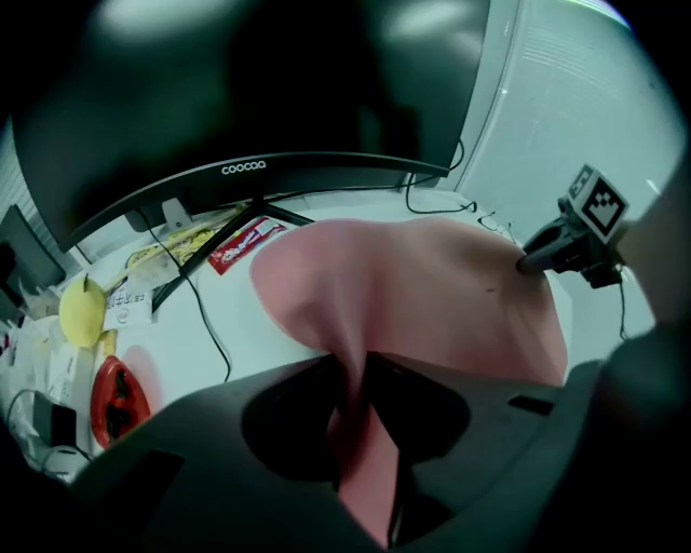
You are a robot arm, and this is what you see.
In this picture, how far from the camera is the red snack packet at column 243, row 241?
7.7 in
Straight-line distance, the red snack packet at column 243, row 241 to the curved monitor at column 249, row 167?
4.0 in
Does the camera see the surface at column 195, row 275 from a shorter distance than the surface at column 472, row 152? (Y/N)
Y
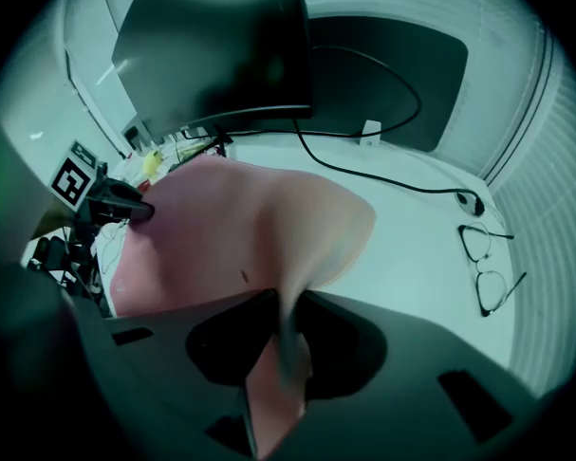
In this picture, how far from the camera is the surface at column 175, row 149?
17.7 in
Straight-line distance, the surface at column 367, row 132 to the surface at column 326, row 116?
3.7 in
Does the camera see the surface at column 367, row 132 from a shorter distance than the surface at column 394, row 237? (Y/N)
N
